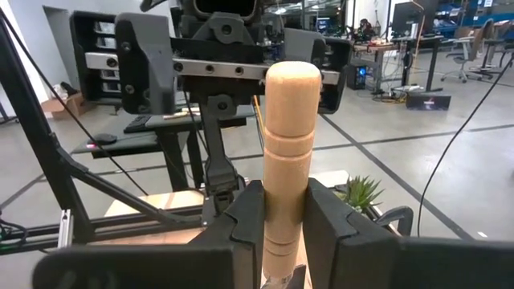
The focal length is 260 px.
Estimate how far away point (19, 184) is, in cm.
282.8
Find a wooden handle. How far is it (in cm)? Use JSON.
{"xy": [290, 152], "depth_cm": 8.3}
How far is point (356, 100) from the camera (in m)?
4.673
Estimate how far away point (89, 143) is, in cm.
110.4
